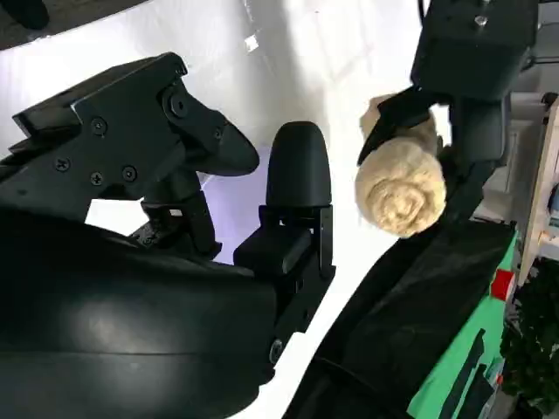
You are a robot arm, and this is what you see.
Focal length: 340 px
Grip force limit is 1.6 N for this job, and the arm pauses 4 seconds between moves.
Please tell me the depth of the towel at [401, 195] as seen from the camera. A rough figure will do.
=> ~22 cm
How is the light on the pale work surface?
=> Bright, with glare and washed-out areas
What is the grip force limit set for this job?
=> 1.6 N
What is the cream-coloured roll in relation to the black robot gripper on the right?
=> The roll is held in the gripper's fingers.
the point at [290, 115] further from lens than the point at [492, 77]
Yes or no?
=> yes
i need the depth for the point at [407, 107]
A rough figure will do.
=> ~25 cm
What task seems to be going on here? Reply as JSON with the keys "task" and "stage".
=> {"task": "handling a rolled-up, soft-looking item", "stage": "item held in a gripper"}
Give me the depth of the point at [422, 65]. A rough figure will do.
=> ~20 cm
